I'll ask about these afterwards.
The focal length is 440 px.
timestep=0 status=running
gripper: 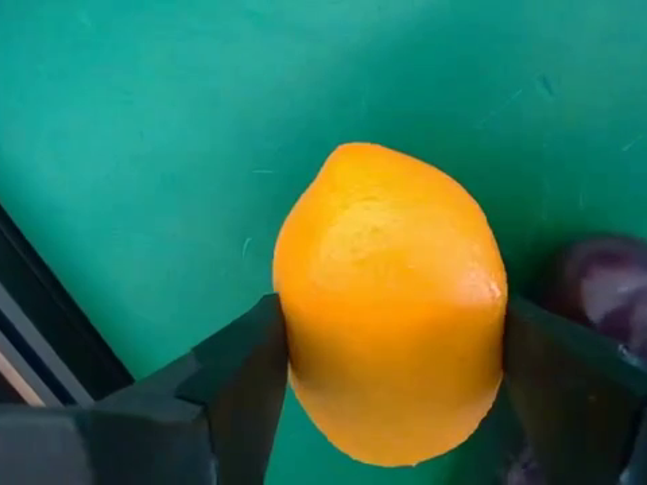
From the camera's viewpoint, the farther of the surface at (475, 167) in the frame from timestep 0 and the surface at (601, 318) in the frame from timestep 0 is the surface at (475, 167) in the frame from timestep 0.
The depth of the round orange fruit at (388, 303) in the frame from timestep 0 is 88 mm.
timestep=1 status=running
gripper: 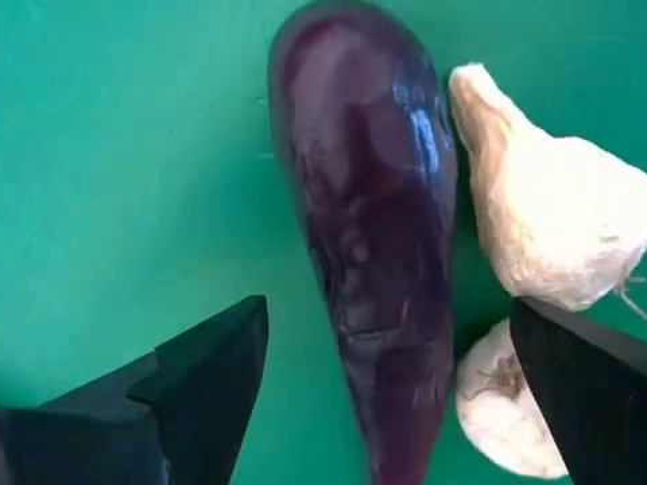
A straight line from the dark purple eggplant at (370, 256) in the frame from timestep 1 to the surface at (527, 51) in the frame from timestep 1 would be 72 mm long.
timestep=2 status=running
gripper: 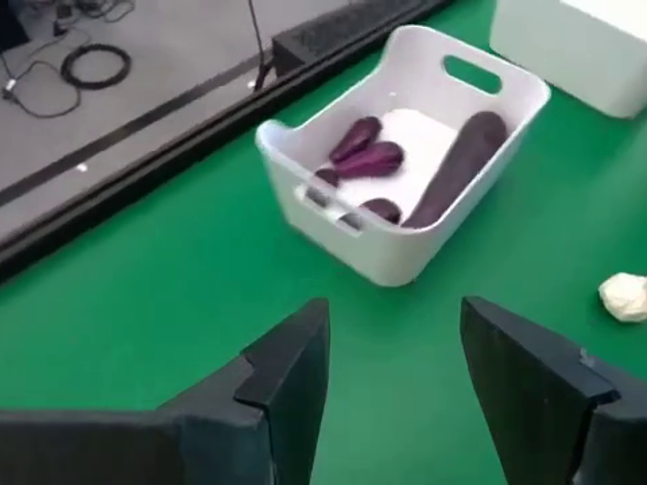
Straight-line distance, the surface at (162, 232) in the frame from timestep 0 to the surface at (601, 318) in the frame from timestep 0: 132 mm.
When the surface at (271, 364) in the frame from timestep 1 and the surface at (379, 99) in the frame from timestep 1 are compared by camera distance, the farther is the surface at (271, 364) in the frame from timestep 1.
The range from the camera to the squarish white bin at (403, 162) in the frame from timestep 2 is 384 mm.
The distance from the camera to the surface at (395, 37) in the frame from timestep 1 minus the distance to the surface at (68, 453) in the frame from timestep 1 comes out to 40 mm.
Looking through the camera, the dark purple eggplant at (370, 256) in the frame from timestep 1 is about 96 mm away.
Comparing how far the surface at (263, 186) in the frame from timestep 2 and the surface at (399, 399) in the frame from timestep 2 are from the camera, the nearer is the surface at (399, 399) in the frame from timestep 2.
